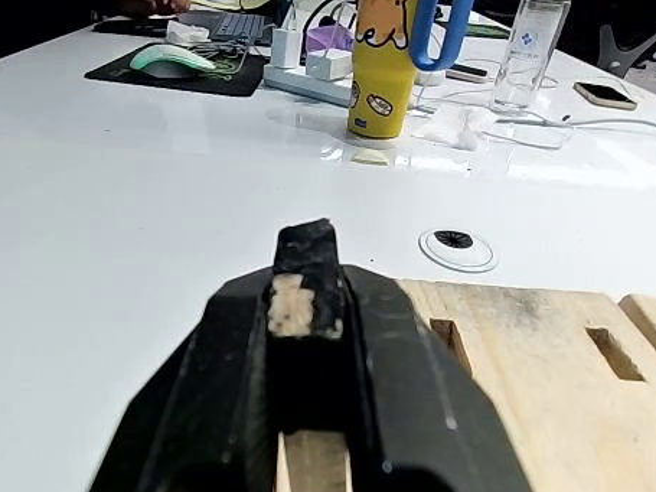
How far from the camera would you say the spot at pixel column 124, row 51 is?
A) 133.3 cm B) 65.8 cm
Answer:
B
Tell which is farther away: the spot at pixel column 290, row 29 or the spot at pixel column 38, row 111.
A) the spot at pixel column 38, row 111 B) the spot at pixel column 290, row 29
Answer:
B
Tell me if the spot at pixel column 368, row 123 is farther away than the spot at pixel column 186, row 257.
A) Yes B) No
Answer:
A
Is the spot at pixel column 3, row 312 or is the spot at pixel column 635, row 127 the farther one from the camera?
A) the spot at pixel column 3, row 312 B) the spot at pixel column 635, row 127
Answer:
B
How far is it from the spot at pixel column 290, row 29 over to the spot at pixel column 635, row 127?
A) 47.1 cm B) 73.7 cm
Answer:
A
